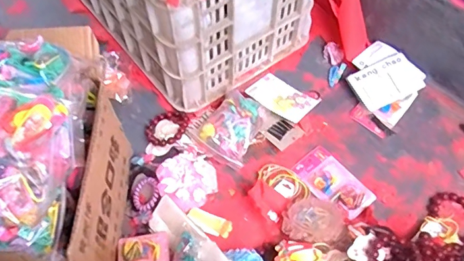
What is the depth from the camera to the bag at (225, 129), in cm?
80.7
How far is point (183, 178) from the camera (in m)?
0.723
